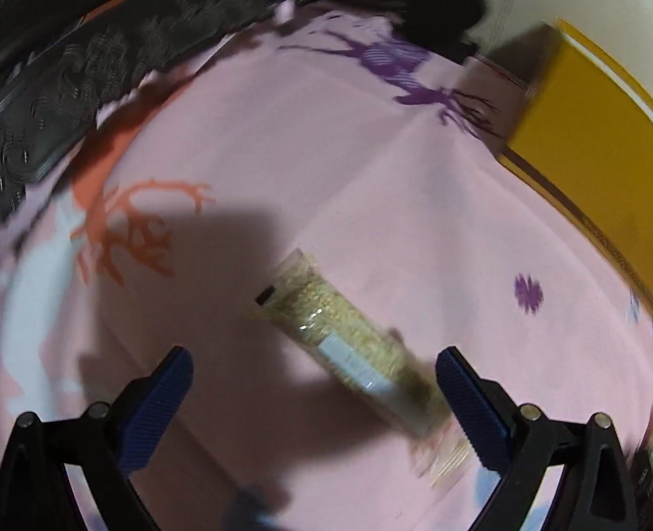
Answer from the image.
Prompt: Which one's nearer, the long seed bar at <352, 358> or point <449, 323>?
Response: the long seed bar at <352, 358>

Prompt: Which one's nearer, point <169, 382> or point <352, 161>?
Response: point <169, 382>

Prompt: Which one's nearer, point <121, 310> or point <168, 374>?
Response: point <168, 374>

Prompt: Which one's nearer, point <92, 91> or point <431, 107>?
Response: point <92, 91>

Prompt: I'm wondering how far the long seed bar at <352, 358> is from point <168, 374>.
Response: about 74 millimetres

Prompt: Give the 3D distance separating point <169, 382> and point <352, 161>.
Response: about 169 millimetres

